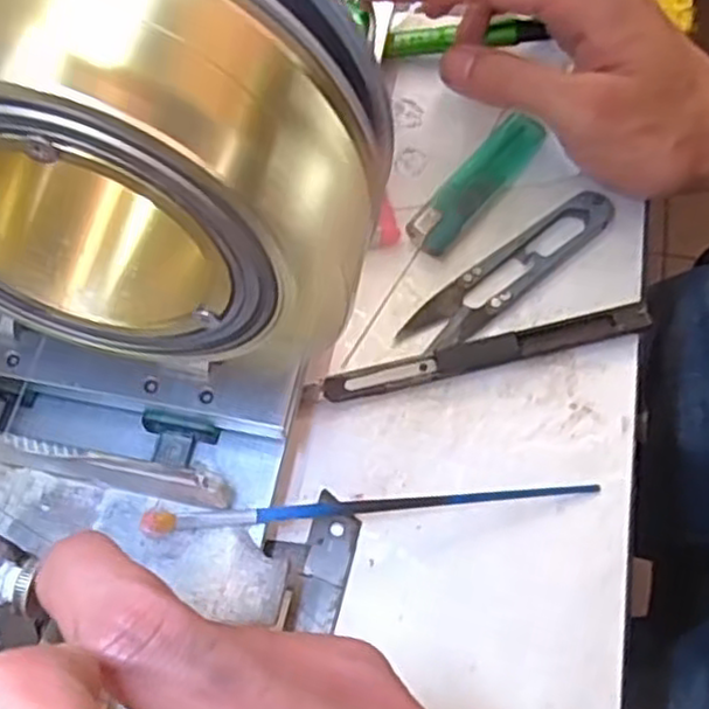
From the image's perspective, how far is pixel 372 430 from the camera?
0.312 meters

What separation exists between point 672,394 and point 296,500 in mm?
236

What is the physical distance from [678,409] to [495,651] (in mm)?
210

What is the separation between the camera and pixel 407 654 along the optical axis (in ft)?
0.900

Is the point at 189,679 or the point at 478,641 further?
the point at 478,641

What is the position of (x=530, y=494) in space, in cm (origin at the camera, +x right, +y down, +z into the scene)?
(6.3, 5.2, 29.8)

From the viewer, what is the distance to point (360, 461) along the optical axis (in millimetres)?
306

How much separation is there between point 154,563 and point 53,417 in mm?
73

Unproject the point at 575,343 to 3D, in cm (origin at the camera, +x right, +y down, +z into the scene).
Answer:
(8.5, -0.3, 32.8)

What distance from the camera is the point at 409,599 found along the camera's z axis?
0.929 ft

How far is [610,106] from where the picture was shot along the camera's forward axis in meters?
0.318

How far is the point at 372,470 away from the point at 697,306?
0.234 m

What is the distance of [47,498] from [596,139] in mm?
243

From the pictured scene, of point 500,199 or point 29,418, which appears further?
point 500,199

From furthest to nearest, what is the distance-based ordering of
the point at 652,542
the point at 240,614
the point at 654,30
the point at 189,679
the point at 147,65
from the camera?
the point at 652,542 > the point at 654,30 > the point at 240,614 > the point at 147,65 > the point at 189,679

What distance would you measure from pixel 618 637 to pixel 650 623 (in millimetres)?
193

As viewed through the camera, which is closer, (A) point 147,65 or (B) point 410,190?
(A) point 147,65

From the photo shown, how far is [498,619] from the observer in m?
0.282

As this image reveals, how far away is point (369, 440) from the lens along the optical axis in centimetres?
31.0

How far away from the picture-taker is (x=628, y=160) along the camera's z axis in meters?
0.326

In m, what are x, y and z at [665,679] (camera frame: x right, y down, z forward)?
(0.144, 0.152, 0.382)

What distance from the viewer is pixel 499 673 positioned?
27.3 centimetres

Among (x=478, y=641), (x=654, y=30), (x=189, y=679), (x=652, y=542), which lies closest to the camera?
(x=189, y=679)
